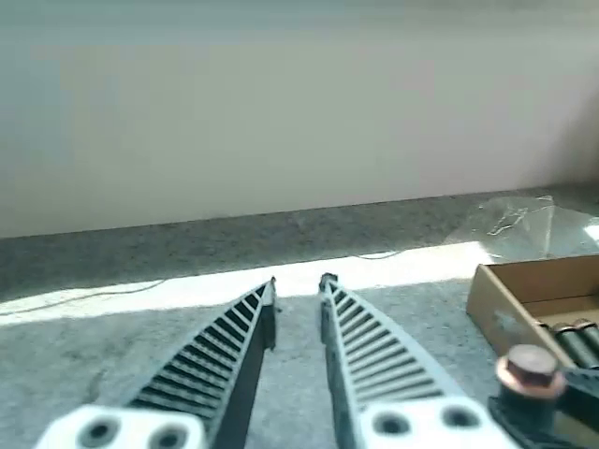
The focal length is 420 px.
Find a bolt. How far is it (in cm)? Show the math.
Pixel: (531, 364)
Opposite edges: (530, 386), (533, 345)
Size in pixels = √((533 - 530)² + (386 - 345)²) = 41 px
Real size ≈ 1.4 cm
Depth = focal length · real size / size in pixels = 420 · 1.4 / 41 = 14.3 cm
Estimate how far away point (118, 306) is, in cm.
37.0
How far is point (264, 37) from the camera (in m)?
0.414
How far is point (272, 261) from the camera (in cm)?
42.9
